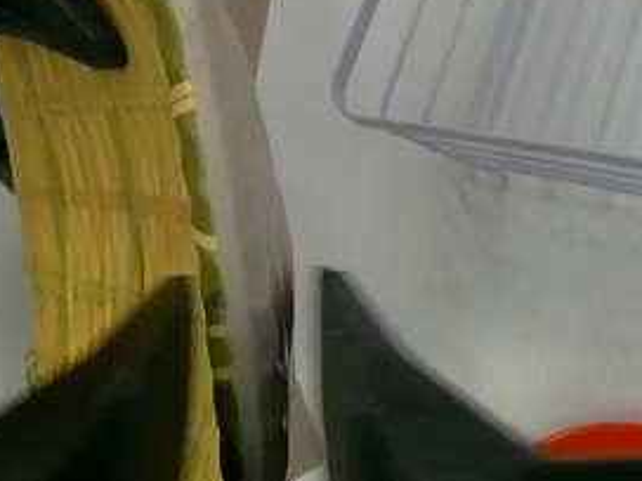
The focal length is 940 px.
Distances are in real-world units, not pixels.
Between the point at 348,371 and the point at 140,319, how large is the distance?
0.099ft

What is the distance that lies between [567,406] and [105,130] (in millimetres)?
274

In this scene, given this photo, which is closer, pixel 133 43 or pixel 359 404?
pixel 359 404

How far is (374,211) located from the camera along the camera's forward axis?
1.697 ft

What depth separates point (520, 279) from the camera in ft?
1.51

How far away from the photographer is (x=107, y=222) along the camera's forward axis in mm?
247

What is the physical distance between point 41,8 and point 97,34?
0.047ft

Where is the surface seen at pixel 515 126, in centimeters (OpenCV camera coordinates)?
(10.1, -6.0, 48.5)

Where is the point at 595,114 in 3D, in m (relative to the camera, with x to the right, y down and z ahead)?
(0.136, -0.063, 0.464)

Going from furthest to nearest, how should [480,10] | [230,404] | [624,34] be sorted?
[480,10] > [624,34] > [230,404]

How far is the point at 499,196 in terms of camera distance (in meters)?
0.48

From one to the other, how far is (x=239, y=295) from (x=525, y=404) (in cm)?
34.8

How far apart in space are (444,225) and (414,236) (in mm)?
18

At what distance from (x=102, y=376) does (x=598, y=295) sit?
1.220 ft

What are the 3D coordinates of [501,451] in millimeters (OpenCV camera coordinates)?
(15, 17, 79)

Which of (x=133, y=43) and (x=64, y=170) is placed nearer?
(x=133, y=43)

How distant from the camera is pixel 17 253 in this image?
66.5cm

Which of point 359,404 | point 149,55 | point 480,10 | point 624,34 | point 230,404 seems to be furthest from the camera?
point 480,10

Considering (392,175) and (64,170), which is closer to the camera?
(64,170)

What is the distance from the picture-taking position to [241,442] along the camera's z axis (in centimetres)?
11.5

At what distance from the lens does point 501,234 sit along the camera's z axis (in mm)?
473

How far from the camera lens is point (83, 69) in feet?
0.77

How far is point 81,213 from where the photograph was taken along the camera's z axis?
25.8cm
